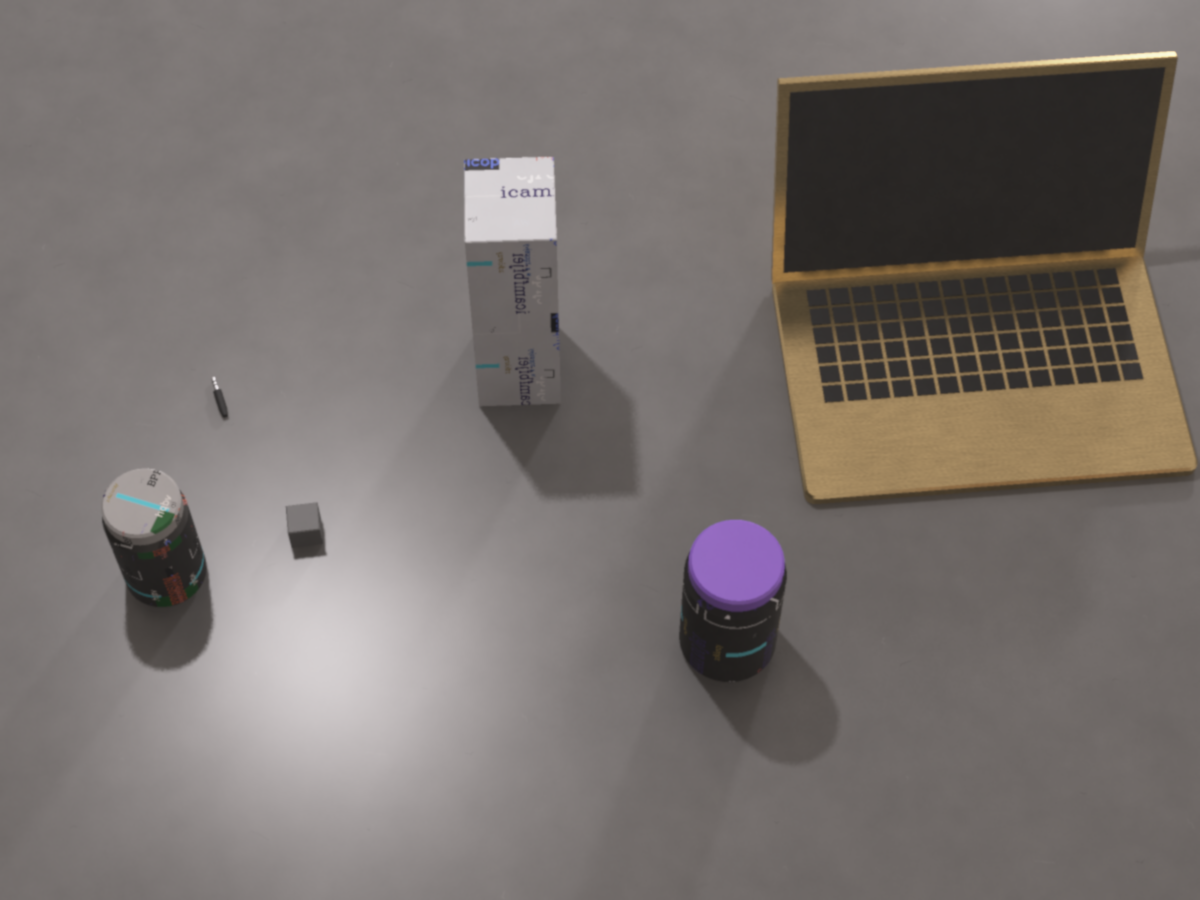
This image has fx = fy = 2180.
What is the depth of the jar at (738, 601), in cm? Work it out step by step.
Physical size ~ 7.1 cm
Edges: (682, 596), (781, 605)
Apparent size = sqrt((781 - 682)**2 + (605 - 596)**2) = 99 px
Distance = focal length * physical size / apparent size = 2180 * 7.1 / 99 = 156.3 cm
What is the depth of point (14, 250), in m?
1.86
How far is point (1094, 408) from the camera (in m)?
1.77
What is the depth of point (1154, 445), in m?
1.75
